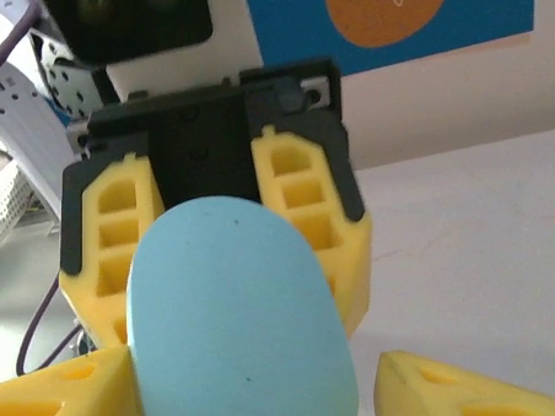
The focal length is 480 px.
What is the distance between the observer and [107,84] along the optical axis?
24.7 cm

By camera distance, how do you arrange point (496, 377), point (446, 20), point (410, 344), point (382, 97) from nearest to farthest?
point (496, 377) → point (410, 344) → point (446, 20) → point (382, 97)

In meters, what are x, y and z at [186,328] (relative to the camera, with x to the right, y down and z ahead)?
(-0.015, 0.020, 0.081)

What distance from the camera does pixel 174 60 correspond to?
6.30 inches

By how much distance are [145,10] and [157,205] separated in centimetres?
5.3

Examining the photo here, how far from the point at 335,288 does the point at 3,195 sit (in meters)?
0.84

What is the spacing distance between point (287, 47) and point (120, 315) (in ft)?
2.06

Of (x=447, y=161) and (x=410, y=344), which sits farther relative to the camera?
(x=447, y=161)

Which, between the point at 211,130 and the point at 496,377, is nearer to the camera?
the point at 211,130

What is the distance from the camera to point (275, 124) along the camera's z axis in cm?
14.4

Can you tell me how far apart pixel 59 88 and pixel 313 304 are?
247 mm

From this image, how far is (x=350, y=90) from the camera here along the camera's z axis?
28.49 inches

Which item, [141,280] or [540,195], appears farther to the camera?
[540,195]

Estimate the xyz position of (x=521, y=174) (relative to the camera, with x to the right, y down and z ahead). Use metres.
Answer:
(0.314, -0.043, 0.634)

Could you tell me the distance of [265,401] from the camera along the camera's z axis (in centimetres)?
7.5

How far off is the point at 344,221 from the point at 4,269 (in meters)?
0.79

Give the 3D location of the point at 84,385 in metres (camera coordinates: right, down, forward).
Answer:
(-0.030, 0.027, 0.073)

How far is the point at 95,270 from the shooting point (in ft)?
0.40

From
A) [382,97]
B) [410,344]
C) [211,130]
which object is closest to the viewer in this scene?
[211,130]

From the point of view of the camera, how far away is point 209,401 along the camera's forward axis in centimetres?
7.5

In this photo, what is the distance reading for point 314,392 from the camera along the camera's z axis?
3.06 inches

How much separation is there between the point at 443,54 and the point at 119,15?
0.66m

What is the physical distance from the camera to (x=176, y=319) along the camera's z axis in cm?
8.2
